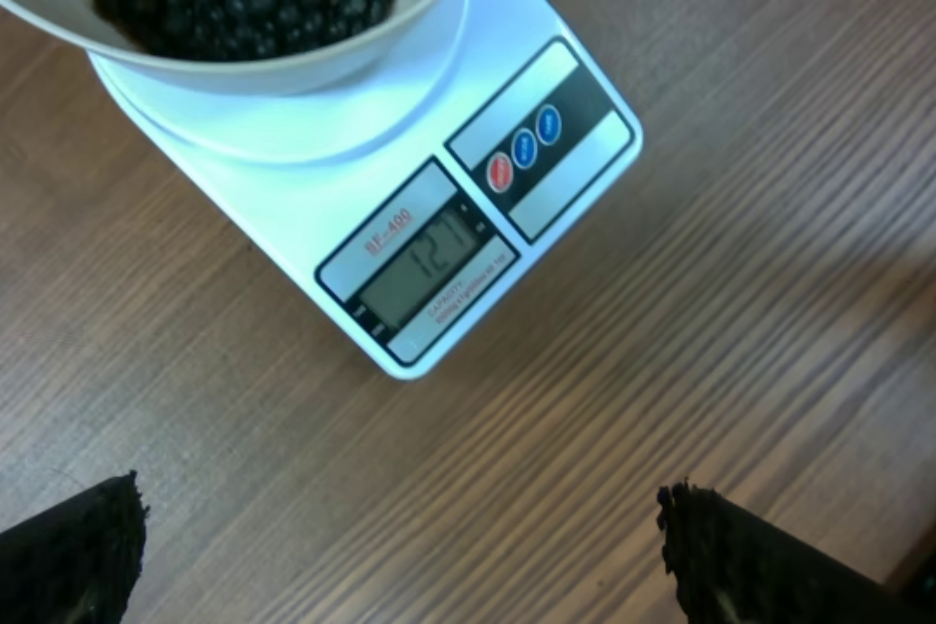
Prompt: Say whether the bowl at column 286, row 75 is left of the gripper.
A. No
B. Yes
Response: B.

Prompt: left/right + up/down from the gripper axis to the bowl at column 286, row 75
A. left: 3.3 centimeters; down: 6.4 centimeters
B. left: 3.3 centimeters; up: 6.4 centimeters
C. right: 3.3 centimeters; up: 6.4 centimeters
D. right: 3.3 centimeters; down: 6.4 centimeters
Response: B.

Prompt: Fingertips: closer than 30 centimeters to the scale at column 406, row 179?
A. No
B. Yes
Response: B.

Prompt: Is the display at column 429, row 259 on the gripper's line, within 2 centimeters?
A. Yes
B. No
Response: A.

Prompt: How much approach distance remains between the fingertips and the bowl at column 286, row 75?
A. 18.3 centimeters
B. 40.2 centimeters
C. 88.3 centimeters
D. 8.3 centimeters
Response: D.

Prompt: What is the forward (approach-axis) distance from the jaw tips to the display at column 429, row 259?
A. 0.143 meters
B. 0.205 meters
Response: A.

